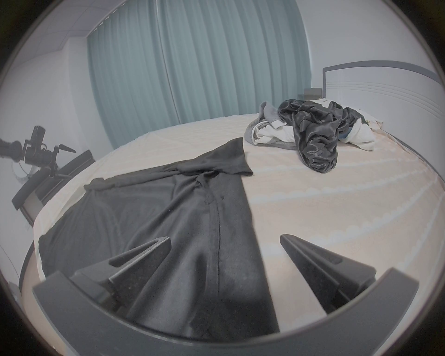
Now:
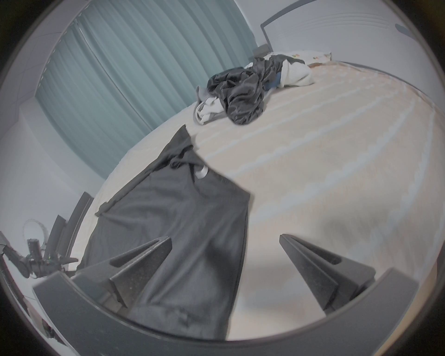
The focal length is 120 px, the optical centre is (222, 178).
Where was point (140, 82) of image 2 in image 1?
[189, 73]
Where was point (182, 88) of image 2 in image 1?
[226, 97]
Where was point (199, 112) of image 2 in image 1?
[257, 130]
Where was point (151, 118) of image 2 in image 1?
[184, 111]
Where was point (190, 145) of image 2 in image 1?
[249, 168]
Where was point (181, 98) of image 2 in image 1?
[221, 105]
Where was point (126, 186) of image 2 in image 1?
[135, 174]
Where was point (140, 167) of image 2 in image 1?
[160, 158]
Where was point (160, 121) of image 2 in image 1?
[192, 118]
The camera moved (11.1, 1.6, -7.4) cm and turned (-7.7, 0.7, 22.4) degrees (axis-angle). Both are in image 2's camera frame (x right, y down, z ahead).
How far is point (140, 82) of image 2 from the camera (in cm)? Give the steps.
Match in image 1: (189, 73)
Lens distortion: too large to triangulate
Depth by eye ≈ 101.1 cm
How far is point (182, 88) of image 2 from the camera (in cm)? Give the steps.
Match in image 1: (226, 97)
Lens distortion: too large to triangulate
Depth by eye ≈ 118.3 cm
